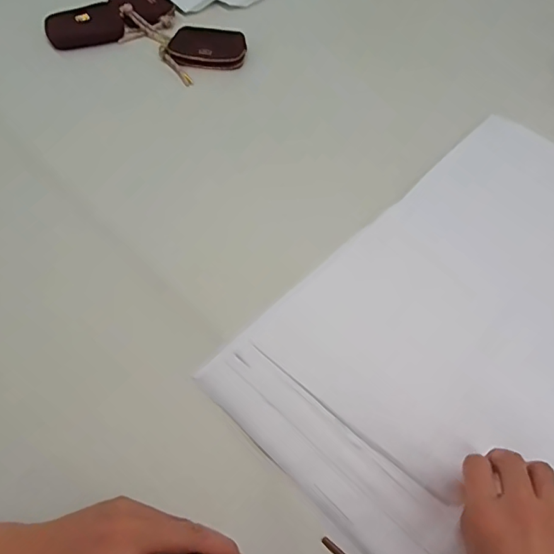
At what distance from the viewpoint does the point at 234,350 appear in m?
0.440

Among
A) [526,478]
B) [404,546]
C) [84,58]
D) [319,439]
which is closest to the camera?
[526,478]

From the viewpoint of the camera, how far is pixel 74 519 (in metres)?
0.306

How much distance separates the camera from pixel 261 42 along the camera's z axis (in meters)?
0.724

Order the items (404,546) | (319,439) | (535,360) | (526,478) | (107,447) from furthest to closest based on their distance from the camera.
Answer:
(107,447)
(535,360)
(319,439)
(404,546)
(526,478)

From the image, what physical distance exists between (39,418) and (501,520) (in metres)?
0.478

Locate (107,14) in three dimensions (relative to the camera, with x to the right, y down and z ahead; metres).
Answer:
(-0.269, -0.418, 0.738)

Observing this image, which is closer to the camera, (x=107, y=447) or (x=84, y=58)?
(x=107, y=447)

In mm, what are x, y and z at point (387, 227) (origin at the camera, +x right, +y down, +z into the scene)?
(134, -59, 550)

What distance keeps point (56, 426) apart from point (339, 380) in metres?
0.338

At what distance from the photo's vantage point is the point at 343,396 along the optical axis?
16.96 inches

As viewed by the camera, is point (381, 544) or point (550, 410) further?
point (550, 410)

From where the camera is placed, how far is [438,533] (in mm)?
360

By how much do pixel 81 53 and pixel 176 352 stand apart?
0.507m

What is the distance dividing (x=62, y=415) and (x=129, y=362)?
9.3 cm

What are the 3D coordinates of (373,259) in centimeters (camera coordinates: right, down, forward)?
(11.2, -2.0, 53.1)

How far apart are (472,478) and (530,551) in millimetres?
58

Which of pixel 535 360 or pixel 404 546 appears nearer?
pixel 404 546

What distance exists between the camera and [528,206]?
590 mm

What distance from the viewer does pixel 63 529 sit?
29.7cm

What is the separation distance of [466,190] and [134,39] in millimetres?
558

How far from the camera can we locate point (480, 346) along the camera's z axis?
0.500m

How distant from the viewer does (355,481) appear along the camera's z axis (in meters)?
0.391
